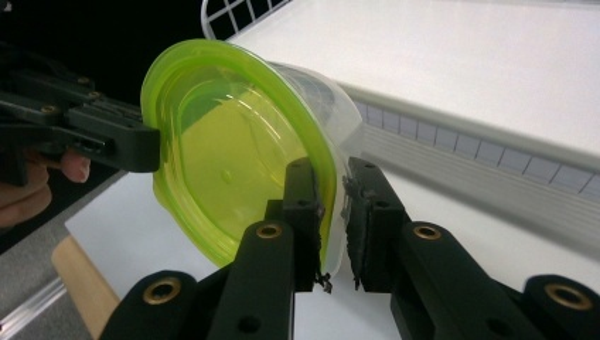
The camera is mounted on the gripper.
The distance from the camera to the spot at pixel (x=194, y=191) is 6.4 inches.
The estimated depth of the spot at pixel (x=167, y=252) from the camera is 15.6 inches.
Along the camera's viewing axis, the spot at pixel (x=36, y=118) is 5.3 inches out.
Relative to the camera, the spot at pixel (x=480, y=227) sits at a depth of 12.5 inches.
